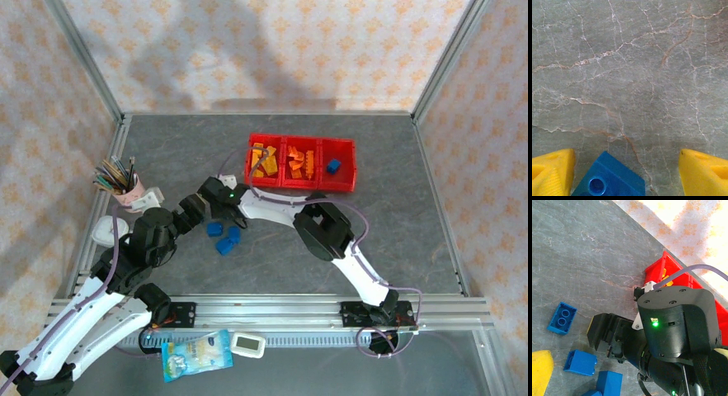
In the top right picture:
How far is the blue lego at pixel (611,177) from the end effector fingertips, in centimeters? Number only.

1.8

